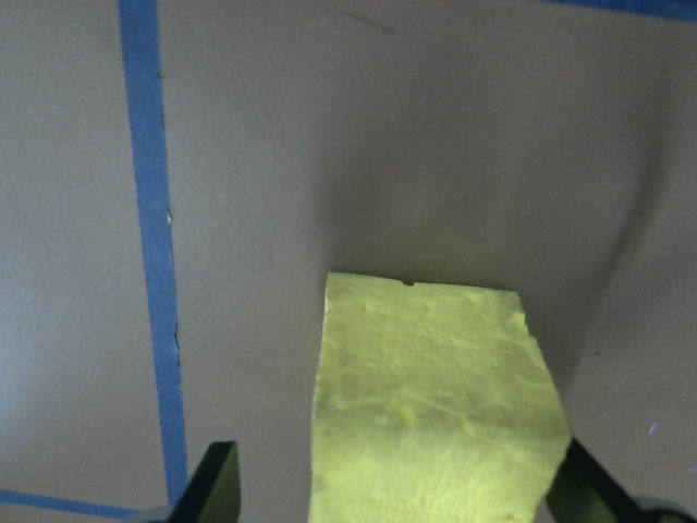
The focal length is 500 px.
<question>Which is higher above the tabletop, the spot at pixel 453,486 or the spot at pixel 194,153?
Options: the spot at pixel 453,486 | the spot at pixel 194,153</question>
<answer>the spot at pixel 453,486</answer>
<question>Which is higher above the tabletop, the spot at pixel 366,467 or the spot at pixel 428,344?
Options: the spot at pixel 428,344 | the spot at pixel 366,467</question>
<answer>the spot at pixel 366,467</answer>
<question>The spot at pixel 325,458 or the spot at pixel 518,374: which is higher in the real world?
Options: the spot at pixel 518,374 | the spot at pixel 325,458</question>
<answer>the spot at pixel 325,458</answer>
